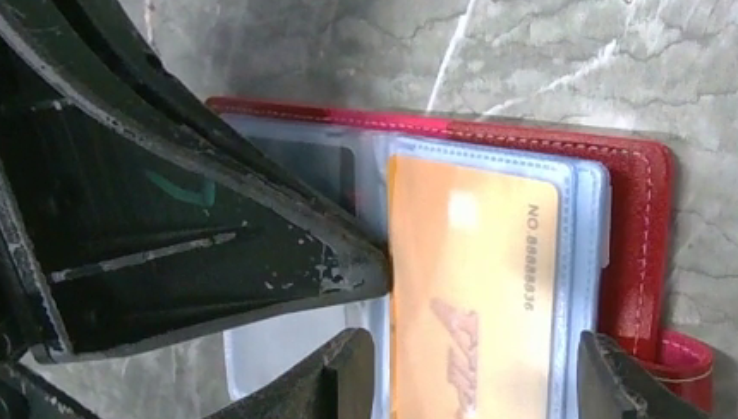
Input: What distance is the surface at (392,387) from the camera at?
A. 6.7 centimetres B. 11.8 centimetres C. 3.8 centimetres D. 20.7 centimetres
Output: D. 20.7 centimetres
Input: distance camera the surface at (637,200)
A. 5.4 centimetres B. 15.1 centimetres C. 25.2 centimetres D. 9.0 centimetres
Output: B. 15.1 centimetres
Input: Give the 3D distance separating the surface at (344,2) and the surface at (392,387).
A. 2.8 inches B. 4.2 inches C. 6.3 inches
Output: B. 4.2 inches
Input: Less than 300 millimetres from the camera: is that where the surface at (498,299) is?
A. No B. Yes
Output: B. Yes
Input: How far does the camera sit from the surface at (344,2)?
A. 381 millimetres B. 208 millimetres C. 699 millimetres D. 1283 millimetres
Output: B. 208 millimetres
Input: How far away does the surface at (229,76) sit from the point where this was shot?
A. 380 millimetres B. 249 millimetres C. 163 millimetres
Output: B. 249 millimetres
